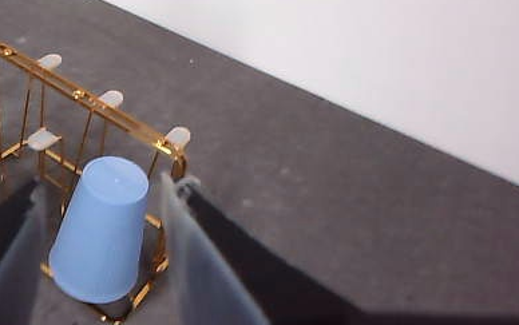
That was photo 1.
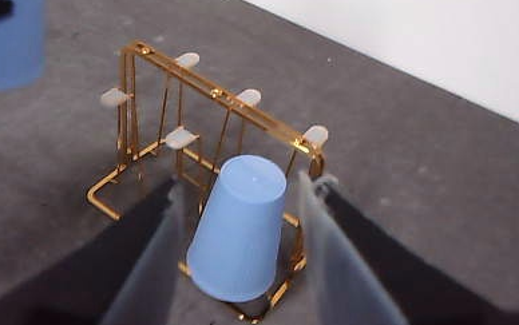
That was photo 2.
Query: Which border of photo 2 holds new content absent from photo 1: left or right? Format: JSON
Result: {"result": "left"}
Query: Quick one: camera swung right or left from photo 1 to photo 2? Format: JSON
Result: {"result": "left"}
